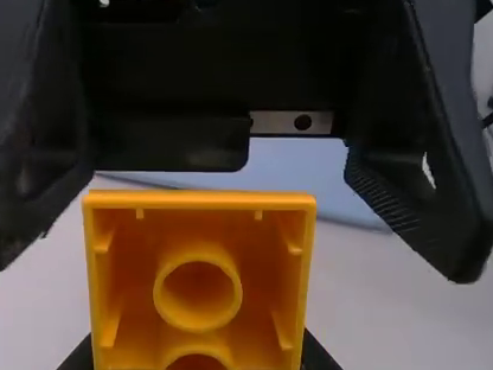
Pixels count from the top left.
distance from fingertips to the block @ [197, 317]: 1 in
